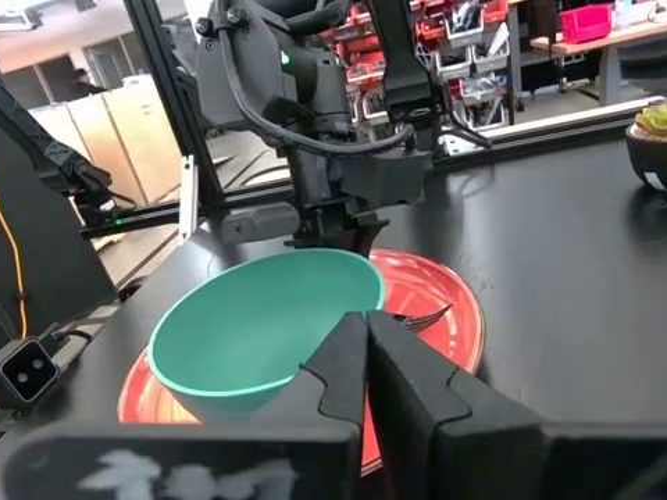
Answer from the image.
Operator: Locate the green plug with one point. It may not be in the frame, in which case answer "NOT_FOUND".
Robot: NOT_FOUND
